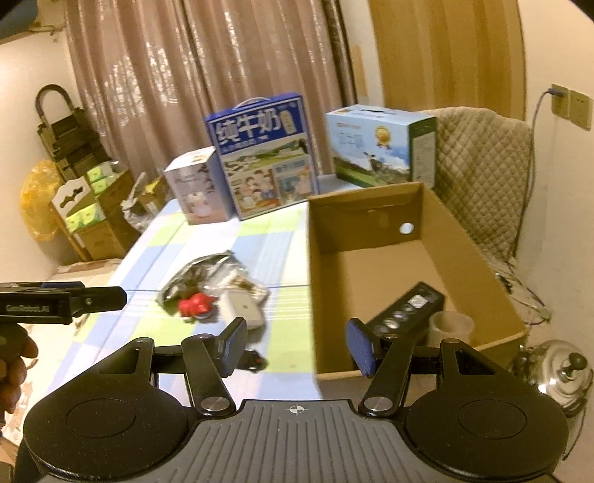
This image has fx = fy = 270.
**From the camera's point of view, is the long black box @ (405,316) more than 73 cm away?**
no

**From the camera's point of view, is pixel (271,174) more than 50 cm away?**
yes

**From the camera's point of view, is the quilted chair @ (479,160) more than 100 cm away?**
no

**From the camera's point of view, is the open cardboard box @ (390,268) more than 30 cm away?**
yes

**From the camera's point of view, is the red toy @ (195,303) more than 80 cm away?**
no

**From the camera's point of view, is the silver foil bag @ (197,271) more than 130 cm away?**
no

